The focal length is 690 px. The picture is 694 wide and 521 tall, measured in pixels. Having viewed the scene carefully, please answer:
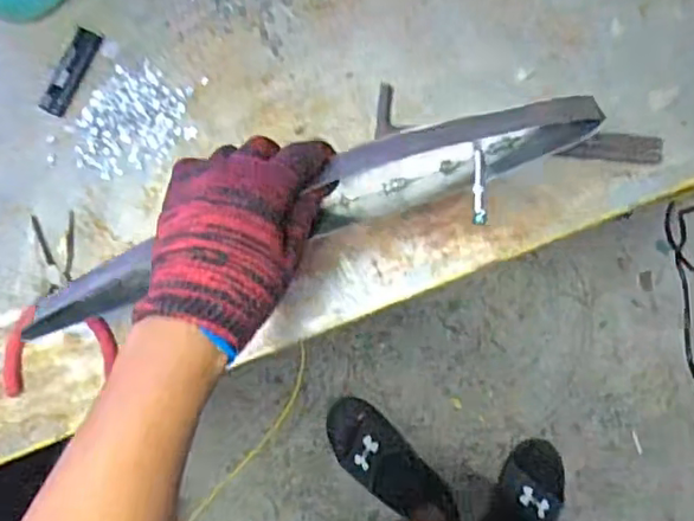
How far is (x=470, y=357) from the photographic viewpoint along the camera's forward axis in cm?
130.2

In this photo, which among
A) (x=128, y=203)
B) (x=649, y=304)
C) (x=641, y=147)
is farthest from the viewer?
(x=649, y=304)

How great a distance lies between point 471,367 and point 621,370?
0.27 metres

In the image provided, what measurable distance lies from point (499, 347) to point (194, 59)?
87.6 centimetres

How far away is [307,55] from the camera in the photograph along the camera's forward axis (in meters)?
0.59

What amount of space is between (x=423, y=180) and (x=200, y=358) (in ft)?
0.59

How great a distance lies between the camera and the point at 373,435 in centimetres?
126.5

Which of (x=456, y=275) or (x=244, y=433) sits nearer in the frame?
(x=456, y=275)

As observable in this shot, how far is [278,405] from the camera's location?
132.2cm

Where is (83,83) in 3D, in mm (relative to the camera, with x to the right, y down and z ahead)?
(-231, -155, 606)

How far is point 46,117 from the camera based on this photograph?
0.61 m

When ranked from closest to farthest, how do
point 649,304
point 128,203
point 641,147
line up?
point 641,147
point 128,203
point 649,304

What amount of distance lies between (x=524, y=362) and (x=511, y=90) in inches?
31.96

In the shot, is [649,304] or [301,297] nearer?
[301,297]

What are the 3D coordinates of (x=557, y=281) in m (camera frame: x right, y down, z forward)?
(0.389, 0.038, 1.280)

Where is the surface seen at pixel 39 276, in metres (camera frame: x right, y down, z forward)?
(-0.265, 0.014, 0.596)

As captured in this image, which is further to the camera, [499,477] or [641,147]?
[499,477]

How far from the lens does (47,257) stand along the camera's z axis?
0.60 m

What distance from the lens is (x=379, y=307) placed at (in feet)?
1.87

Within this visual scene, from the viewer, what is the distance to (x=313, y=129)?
1.918 feet

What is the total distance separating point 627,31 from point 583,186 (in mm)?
131

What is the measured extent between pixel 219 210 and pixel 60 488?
0.548ft

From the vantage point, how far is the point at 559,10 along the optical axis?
1.848 feet
